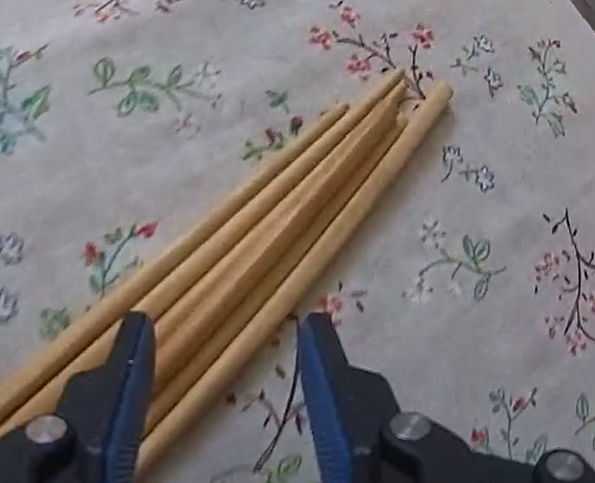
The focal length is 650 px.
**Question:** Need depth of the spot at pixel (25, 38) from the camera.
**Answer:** Approx. 17 centimetres

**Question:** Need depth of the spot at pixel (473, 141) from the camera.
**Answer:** Approx. 19 centimetres

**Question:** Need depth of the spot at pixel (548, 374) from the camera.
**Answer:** Approx. 17 centimetres

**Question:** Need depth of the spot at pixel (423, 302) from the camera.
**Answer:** Approx. 17 centimetres

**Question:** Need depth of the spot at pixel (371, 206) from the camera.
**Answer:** Approx. 17 centimetres

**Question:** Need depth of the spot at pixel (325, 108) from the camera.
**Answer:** Approx. 18 centimetres

